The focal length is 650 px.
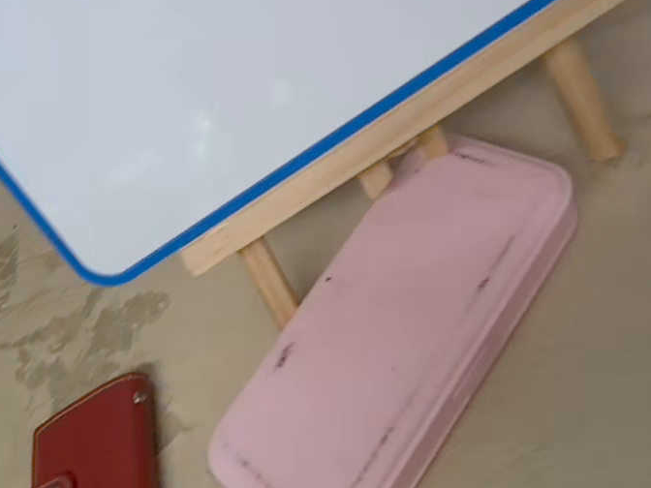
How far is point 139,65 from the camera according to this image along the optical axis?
28.1 cm

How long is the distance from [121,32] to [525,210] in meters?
0.196

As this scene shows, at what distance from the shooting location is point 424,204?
0.335 metres

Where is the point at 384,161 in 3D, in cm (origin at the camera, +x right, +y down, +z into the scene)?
(2.7, -3.8, 32.2)

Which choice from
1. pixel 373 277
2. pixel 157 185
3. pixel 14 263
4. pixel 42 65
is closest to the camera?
pixel 42 65

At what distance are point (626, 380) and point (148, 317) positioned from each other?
10.86 inches

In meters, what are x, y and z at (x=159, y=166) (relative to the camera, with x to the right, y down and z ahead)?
(-0.079, -0.034, 0.299)

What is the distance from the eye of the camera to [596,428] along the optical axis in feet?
0.920

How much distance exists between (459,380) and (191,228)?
0.455 feet

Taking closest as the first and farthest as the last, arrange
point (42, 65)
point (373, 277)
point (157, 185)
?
point (42, 65), point (157, 185), point (373, 277)

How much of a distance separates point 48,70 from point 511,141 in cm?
24.4

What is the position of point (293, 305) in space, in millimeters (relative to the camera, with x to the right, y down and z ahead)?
(-19, 30, 346)

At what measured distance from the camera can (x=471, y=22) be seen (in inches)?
11.54

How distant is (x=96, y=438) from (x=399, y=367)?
18.2 cm

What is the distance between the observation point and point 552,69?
1.038ft

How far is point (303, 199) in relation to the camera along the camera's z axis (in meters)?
0.300

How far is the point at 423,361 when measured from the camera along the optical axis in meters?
0.292

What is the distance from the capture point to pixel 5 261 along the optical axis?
522 mm

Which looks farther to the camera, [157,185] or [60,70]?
[157,185]

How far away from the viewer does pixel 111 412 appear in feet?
1.197

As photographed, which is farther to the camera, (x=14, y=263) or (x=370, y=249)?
(x=14, y=263)

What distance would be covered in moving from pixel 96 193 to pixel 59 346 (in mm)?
183
